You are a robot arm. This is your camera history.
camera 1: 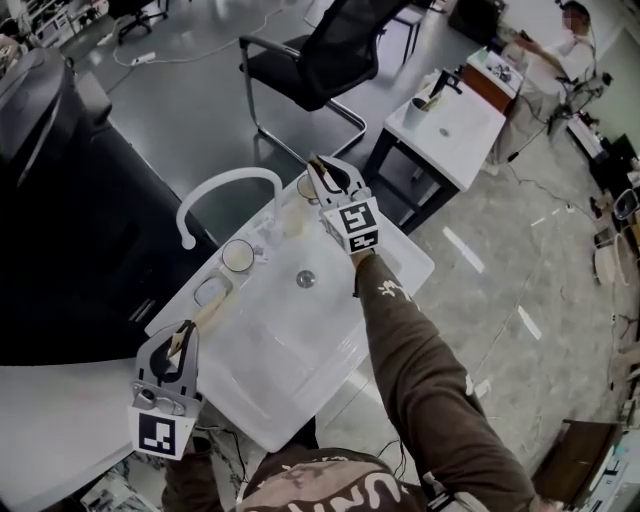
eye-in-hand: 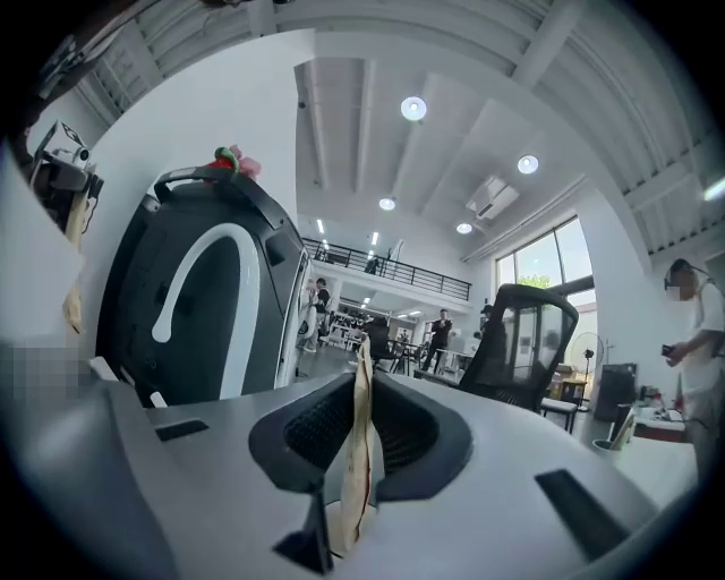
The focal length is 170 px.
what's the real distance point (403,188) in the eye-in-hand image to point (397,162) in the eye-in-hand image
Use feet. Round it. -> 3 ft
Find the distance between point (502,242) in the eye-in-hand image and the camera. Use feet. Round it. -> 16 ft
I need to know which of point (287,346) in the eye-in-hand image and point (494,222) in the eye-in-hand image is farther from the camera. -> point (494,222) in the eye-in-hand image
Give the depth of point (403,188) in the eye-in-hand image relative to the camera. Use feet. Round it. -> 18 ft
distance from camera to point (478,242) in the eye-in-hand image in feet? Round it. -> 19 ft
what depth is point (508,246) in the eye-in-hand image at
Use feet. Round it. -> 15 ft
